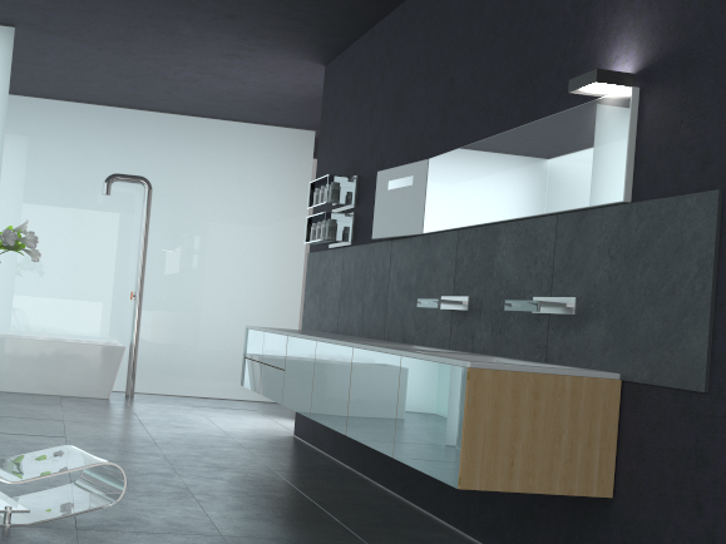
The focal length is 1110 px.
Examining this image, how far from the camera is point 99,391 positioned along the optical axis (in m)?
13.3

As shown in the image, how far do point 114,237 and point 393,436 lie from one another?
9484mm

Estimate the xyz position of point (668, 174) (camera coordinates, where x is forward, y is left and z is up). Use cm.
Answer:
(491, -131, 42)

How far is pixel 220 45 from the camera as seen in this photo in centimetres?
1083

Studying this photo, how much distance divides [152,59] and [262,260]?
163 inches

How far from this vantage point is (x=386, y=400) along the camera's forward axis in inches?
235

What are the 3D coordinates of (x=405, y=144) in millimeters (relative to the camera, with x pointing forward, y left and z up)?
(8548, -321, 972)

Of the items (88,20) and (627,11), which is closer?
(627,11)

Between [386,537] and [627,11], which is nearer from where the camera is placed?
[627,11]

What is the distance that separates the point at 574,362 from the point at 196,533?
220 centimetres

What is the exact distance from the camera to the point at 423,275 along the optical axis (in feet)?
25.6

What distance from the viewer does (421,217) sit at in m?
7.89

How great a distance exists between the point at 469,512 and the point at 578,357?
63.1 inches

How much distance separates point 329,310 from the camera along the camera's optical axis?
10.3 metres

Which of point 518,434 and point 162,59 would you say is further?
point 162,59

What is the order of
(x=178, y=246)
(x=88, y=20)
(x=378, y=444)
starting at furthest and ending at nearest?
(x=178, y=246)
(x=88, y=20)
(x=378, y=444)

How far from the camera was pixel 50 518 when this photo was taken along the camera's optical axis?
18.9 ft

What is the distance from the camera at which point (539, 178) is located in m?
6.08

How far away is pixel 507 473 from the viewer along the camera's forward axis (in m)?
4.95

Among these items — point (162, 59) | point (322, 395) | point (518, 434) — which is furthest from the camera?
point (162, 59)

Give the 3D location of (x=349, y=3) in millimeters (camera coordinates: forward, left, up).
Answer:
(9075, 116, 2190)

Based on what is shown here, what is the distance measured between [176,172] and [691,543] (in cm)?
1123

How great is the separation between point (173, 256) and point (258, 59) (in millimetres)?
4235
